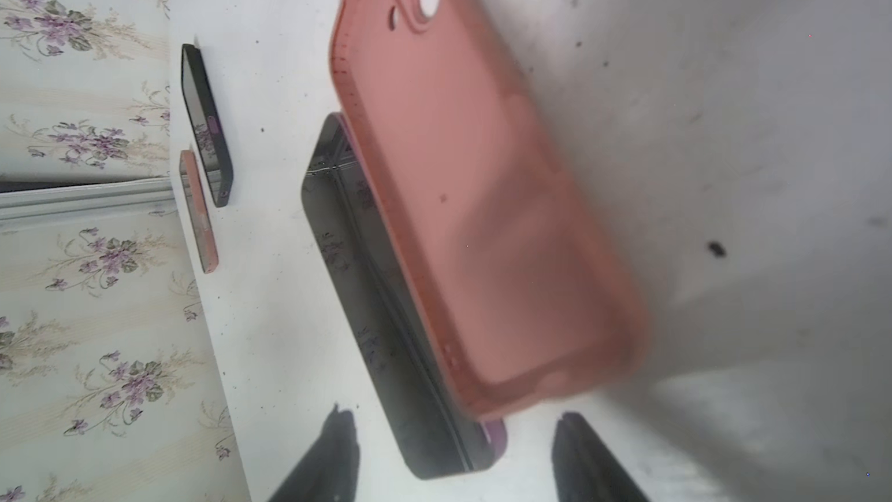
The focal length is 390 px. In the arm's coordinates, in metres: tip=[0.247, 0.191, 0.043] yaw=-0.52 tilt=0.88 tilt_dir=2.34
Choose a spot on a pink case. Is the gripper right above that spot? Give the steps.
Pink case: pixel (523, 293)
Going straight down, the gripper lands at: (533, 371)
Error right in the image ≈ -0.005 m
Error up in the image ≈ 0.021 m
Image right, in the arm's axes = (cos(yaw), sin(yaw)) = (cos(-0.52), sin(-0.52)) = (0.868, -0.497)
Image up, in the arm's axes = (-sin(yaw), cos(yaw)) = (0.497, 0.868)
Move = error right · image right + error up · image up = -0.005 · (0.868, -0.497) + 0.021 · (0.497, 0.868) = (0.006, 0.021) m
Goal = tip + move = (0.247, 0.191) + (0.006, 0.021) = (0.253, 0.212) m
Distance to move = √(0.006² + 0.021²) = 0.022 m
Lined up (within 0.02 m)? 0.022 ≥ 0.02, so no
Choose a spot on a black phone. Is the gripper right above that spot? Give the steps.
Black phone: pixel (196, 86)
Going straight down, the gripper lands at: (533, 371)
Error right in the image ≈ -0.406 m
Error up in the image ≈ 0.088 m
Image right, in the arm's axes = (cos(yaw), sin(yaw)) = (cos(-0.52), sin(-0.52)) = (0.868, -0.497)
Image up, in the arm's axes = (-sin(yaw), cos(yaw)) = (0.497, 0.868)
Move = error right · image right + error up · image up = -0.406 · (0.868, -0.497) + 0.088 · (0.497, 0.868) = (-0.309, 0.278) m
Goal = tip + move = (0.247, 0.191) + (-0.309, 0.278) = (-0.062, 0.469) m
Distance to move = √((-0.309)² + 0.278²) = 0.416 m
Lined up (within 0.02 m)? 0.416 ≥ 0.02, so no
